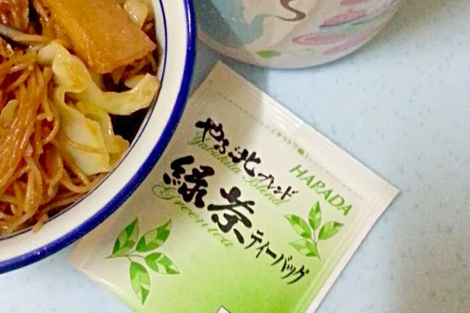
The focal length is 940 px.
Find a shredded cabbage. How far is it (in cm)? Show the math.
Position in the image: (91, 109)
Endpoints: (56, 41), (115, 164)
Apparent span = √((115 - 56)² + (164 - 41)²) = 136 px
Actual span ≈ 4.0 cm
Depth = focal length · actual span / apparent span = 940 · 4.0 / 136 = 27.6 cm
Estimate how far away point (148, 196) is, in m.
0.296
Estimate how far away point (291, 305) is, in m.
0.281
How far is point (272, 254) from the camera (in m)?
0.287
